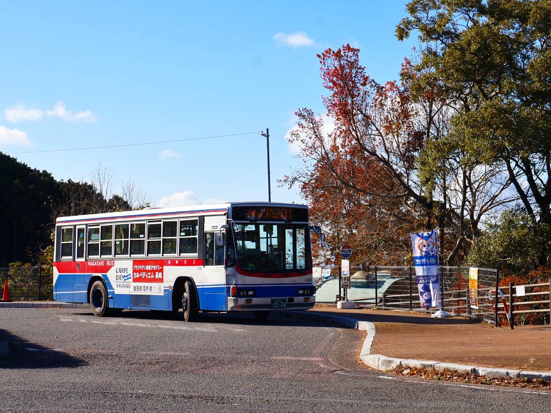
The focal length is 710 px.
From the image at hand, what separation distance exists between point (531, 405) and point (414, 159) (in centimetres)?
2121

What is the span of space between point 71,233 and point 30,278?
10063 mm

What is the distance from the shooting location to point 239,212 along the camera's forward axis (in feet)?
60.1

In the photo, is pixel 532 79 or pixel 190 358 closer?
pixel 190 358

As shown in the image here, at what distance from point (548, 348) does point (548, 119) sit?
12408 millimetres

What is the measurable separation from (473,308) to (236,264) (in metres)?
7.62

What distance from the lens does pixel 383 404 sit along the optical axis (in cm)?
773

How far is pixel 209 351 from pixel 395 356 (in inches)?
134

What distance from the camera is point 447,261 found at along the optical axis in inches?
1140

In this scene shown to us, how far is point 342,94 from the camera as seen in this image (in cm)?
2894

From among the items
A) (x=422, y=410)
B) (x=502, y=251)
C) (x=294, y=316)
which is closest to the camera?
(x=422, y=410)

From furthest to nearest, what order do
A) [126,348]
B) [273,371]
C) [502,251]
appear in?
[502,251], [126,348], [273,371]

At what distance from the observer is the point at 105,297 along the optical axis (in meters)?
21.8

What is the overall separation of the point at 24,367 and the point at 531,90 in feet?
61.5

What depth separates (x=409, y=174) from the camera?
29460 mm

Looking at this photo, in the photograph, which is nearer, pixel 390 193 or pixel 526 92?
pixel 526 92

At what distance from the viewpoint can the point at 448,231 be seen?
30134 millimetres

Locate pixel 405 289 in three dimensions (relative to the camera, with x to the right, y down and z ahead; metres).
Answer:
(4.57, 2.94, 25.08)

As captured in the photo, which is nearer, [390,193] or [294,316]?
[294,316]

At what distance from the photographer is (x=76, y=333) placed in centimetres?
1575

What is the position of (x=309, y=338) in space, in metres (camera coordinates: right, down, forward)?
(0.71, 2.77, 14.87)

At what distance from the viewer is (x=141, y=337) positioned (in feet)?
48.9

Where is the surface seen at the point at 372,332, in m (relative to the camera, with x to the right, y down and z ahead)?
(2.08, 2.70, 15.22)
